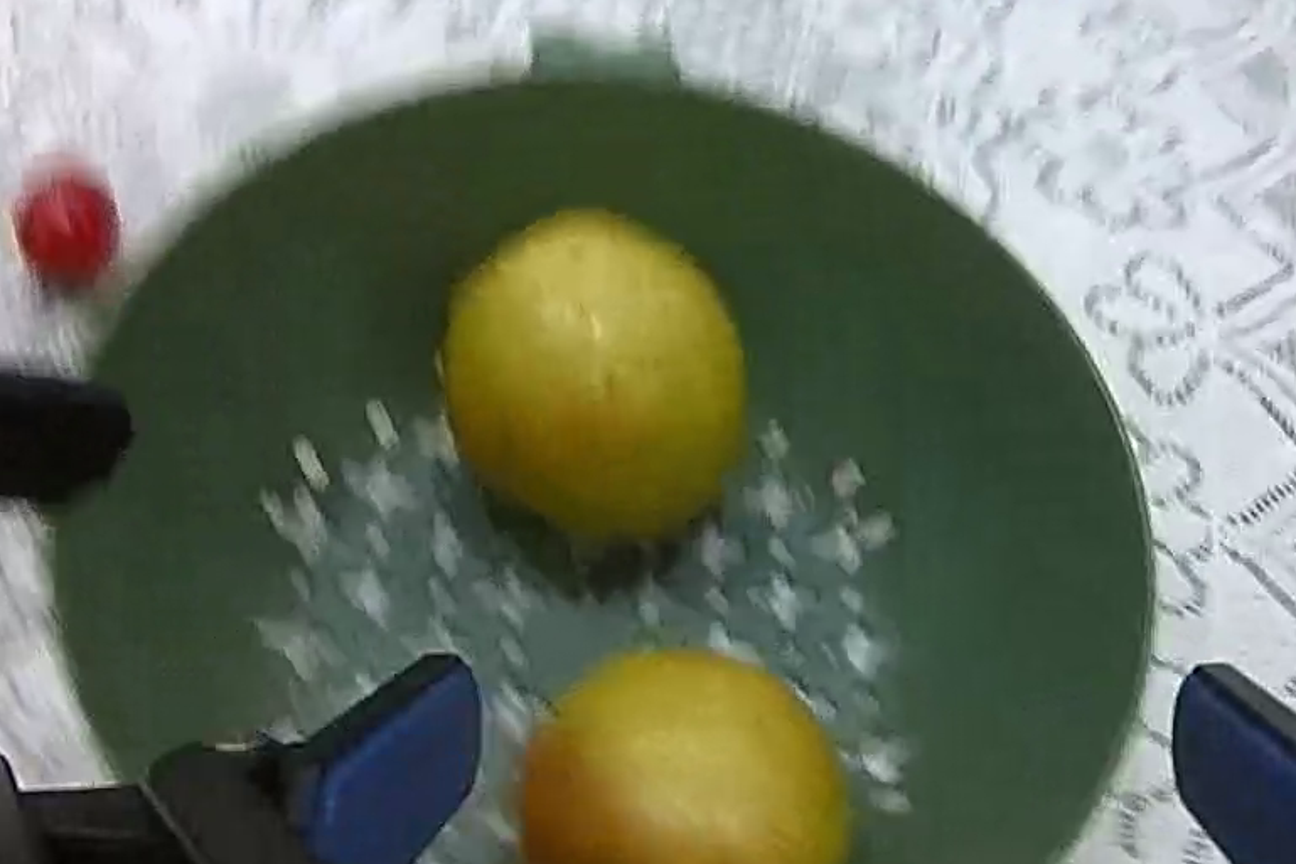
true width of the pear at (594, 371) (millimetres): 66
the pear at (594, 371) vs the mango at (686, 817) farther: pear
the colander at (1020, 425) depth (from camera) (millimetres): 260
